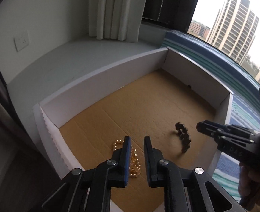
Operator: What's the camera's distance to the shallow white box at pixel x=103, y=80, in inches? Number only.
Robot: 10.4
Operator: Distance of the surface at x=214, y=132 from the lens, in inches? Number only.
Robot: 5.6
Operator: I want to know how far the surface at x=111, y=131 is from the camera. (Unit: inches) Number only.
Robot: 10.3
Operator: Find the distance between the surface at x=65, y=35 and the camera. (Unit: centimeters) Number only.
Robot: 54.9
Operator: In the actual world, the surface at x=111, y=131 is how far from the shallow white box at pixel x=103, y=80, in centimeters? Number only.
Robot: 12.0
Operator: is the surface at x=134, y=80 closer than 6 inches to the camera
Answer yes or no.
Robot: No
